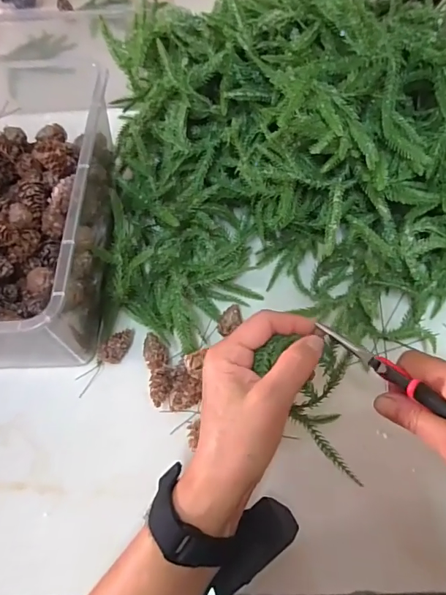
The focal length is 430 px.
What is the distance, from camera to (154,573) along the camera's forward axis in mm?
272

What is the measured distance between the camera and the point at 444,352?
0.422 meters

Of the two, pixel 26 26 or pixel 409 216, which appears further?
pixel 26 26

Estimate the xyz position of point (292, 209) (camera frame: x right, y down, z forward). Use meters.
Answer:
(0.068, -0.087, 0.414)

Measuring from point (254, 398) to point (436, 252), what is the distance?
0.930 feet

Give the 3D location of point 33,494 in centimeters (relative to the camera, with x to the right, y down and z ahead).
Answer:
(-16.1, 16.6, 37.6)

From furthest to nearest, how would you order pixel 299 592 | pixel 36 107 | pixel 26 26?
pixel 26 26 → pixel 36 107 → pixel 299 592

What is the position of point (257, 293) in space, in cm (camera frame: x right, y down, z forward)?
(3.7, -0.6, 45.6)

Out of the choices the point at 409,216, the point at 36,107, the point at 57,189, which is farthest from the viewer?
the point at 36,107

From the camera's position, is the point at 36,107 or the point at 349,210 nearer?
the point at 349,210

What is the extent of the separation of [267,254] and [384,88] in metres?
0.195

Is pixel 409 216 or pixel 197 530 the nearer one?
pixel 197 530

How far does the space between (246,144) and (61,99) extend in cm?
35.7

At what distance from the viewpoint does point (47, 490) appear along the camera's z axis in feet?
1.236

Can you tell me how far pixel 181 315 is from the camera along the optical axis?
0.398m

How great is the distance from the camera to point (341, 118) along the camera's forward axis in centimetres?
37.1

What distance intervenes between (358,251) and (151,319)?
0.770ft

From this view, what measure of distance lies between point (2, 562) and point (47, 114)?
21.04 inches

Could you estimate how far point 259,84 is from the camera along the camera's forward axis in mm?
431

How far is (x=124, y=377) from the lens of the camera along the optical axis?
1.388 ft

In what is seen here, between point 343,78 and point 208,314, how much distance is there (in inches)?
9.97

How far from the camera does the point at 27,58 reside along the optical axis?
66.1 cm

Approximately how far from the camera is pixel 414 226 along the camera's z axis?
41.5 centimetres
